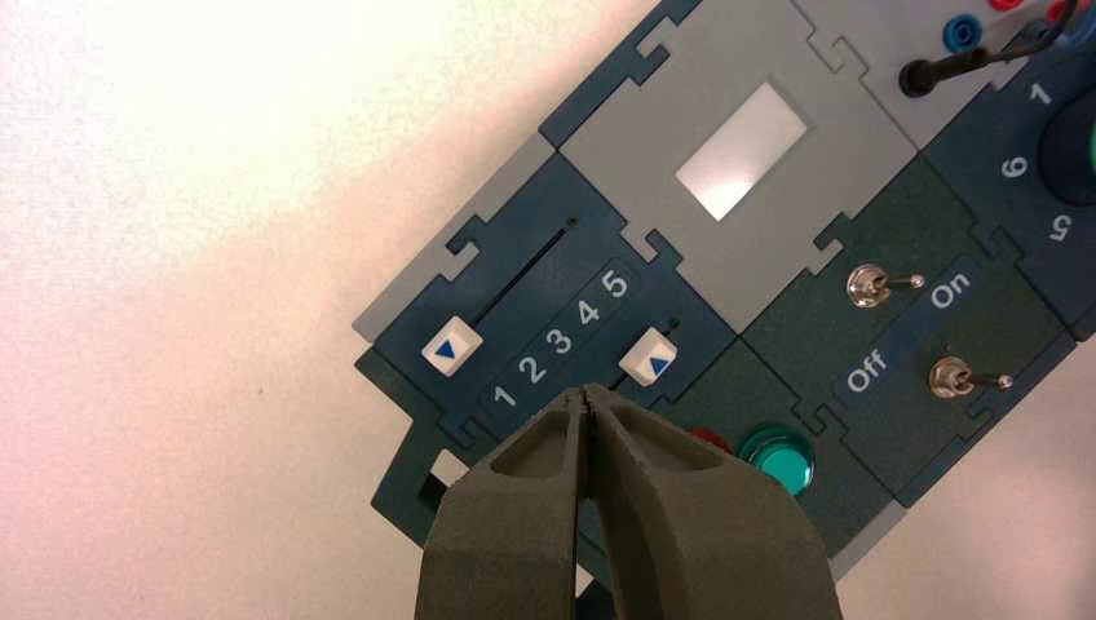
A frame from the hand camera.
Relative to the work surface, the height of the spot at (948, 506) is 0.0 cm.
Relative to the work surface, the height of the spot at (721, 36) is 8.5 cm.
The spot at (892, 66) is 8.5 cm above the work surface.
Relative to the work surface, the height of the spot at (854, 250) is 8.5 cm.
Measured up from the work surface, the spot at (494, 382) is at 8.6 cm.
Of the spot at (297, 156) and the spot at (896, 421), the spot at (297, 156) is lower.
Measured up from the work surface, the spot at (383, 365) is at 8.6 cm.
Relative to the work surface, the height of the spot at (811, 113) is 8.5 cm.
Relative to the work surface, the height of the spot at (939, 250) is 8.6 cm.
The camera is 29.0 cm above the work surface.
